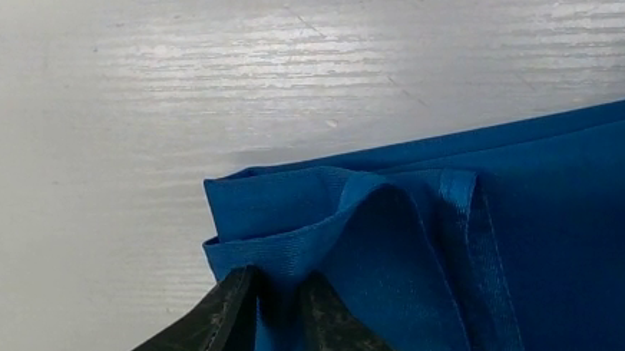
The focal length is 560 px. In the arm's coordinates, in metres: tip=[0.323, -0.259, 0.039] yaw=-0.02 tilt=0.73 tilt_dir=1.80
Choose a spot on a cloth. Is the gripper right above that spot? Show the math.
Cloth: at (578, 239)
Going straight down, the gripper lands at: (275, 281)
Error right in the image ≈ 0.079 m
Error up in the image ≈ 0.011 m
Image right, in the arm's axes = (cos(yaw), sin(yaw)) = (cos(-0.02), sin(-0.02)) = (1.000, -0.020)
Image up, in the arm's axes = (-sin(yaw), cos(yaw)) = (0.020, 1.000)
Move = error right × image right + error up × image up = 0.079 × (1.000, -0.020) + 0.011 × (0.020, 1.000) = (0.079, 0.009) m
Target = tip + move = (0.323, -0.259) + (0.079, 0.009) = (0.402, -0.250) m
Length of the move = √(0.079² + 0.009²) = 0.080 m
Lined up (within 0.02 m)? 0.080 ≥ 0.02, so no
